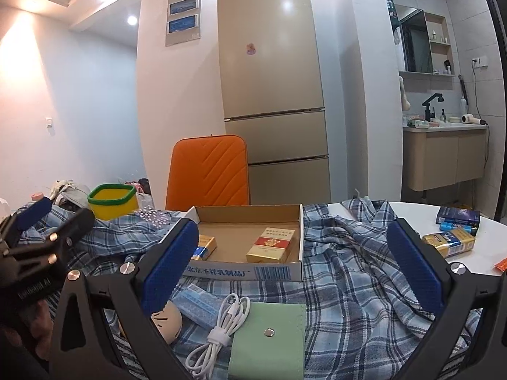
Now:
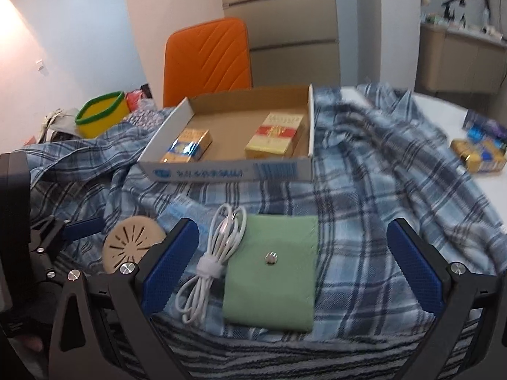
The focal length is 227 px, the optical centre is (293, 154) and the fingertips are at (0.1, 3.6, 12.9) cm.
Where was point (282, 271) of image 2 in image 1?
[278, 341]
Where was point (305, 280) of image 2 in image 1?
[297, 347]
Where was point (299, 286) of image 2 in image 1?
[292, 351]
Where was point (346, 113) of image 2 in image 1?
[331, 226]
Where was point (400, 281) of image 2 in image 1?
[374, 344]
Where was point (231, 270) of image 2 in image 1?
[236, 341]
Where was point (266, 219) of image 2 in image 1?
[266, 305]
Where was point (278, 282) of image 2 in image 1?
[274, 349]
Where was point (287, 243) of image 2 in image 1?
[282, 322]
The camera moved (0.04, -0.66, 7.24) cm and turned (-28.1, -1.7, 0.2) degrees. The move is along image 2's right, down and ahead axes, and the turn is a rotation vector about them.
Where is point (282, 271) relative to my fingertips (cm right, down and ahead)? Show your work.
In image 1: (278, 341)
Lens distortion: too large to triangulate
Depth by eye ≈ 15.6 cm
Right of the camera ≈ -0.8 cm
Down from the camera ≈ 9.0 cm
From the fingertips = (right, down, depth) - fingertips = (-0.8, 9.0, 15.6) - (0.1, 3.6, 12.9) = (-0.9, 5.4, 2.7) cm
Between the fingers? no
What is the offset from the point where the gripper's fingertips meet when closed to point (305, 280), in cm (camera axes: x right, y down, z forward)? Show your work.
In image 1: (297, 347)
Lens distortion: too large to triangulate
Depth by eye ≈ 15.0 cm
Right of the camera ≈ 0.9 cm
Down from the camera ≈ 9.4 cm
From the fingertips = (right, down, depth) - fingertips = (0.9, 9.4, 15.0) - (0.1, 3.6, 12.9) = (0.8, 5.8, 2.1) cm
Between the fingers? no
